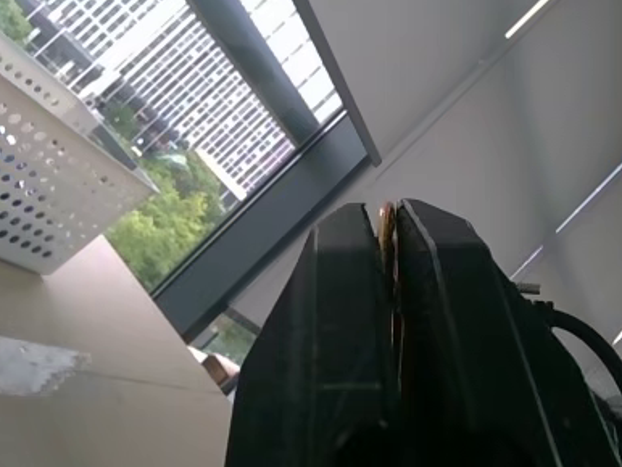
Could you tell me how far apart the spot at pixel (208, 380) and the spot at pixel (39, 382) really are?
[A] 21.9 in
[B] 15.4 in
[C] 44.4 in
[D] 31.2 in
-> B
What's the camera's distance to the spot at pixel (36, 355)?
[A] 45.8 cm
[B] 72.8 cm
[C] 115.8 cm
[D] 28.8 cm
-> A
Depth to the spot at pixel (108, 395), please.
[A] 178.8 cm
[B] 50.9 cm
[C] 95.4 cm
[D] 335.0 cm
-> B
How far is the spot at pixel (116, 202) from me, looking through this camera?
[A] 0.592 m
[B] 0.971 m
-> A
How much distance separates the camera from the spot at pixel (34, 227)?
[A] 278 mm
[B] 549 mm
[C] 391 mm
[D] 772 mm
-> B
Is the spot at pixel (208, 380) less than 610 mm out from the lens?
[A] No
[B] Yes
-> A
